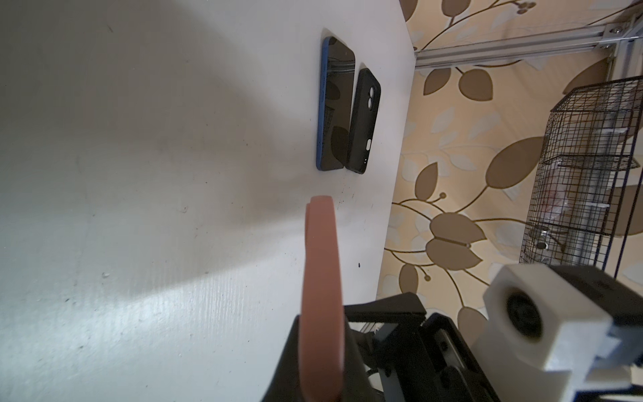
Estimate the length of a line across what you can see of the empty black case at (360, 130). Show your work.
Real span ≈ 15.8 cm
Opposite edges: (354, 171), (371, 73)
Span in the image = sqrt((371 - 354)^2 + (171 - 73)^2) = 99 px
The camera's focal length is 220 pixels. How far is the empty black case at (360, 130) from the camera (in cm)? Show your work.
Depth = focal length * real span / span in the image = 220 * 15.8 / 99 = 35.1 cm
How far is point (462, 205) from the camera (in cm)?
62.3
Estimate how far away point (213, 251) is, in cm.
18.3
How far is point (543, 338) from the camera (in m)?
0.092
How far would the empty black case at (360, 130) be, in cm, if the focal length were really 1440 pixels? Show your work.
Depth = focal length * real span / span in the image = 1440 * 15.8 / 99 = 229.8 cm
